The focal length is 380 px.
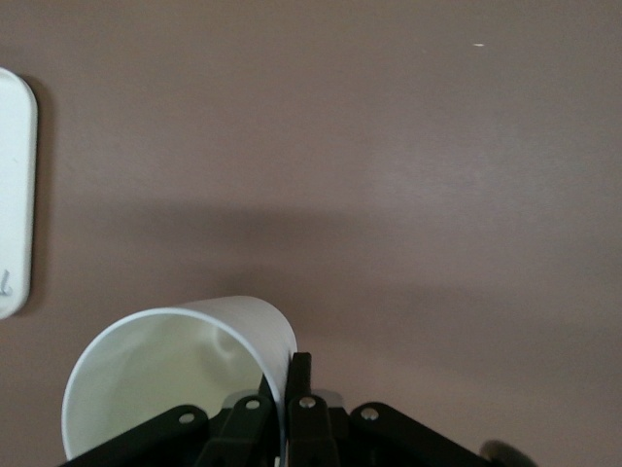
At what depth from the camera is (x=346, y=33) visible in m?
0.289

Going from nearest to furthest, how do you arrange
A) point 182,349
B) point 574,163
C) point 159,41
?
point 182,349 → point 574,163 → point 159,41

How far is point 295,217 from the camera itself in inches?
11.99

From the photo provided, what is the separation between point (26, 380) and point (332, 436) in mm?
378

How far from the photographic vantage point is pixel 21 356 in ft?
1.132

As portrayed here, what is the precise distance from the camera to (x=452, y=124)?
11.21 inches

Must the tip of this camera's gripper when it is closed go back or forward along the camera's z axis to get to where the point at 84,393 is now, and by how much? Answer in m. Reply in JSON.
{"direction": "back", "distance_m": 0.026}

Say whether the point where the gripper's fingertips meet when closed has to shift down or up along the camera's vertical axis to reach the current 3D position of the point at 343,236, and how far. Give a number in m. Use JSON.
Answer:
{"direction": "up", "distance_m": 0.058}

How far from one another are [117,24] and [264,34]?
0.414 ft

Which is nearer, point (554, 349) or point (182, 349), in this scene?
point (182, 349)

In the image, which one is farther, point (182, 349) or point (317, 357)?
point (317, 357)

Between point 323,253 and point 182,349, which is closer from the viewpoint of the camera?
point 182,349

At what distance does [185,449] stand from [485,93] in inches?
11.53

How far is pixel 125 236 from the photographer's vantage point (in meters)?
0.324

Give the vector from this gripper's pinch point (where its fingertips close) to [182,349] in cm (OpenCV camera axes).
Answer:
(-5.6, -0.1, 2.8)

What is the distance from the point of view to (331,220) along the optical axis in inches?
11.86

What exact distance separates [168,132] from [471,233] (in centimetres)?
25.8

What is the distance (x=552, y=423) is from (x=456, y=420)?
73mm

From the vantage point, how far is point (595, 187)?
27.6 cm

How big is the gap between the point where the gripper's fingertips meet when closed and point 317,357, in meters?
0.153

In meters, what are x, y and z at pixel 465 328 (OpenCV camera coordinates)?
(0.119, 0.073, 0.295)

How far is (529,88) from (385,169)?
4.74 inches

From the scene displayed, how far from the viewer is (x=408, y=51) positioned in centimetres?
28.4

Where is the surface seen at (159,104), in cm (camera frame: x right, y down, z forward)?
(-12.8, -10.8, 31.0)

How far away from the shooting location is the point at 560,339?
28.7 cm

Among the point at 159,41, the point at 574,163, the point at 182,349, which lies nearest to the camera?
the point at 182,349

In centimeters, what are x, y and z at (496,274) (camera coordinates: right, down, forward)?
(14.1, 3.1, 28.9)
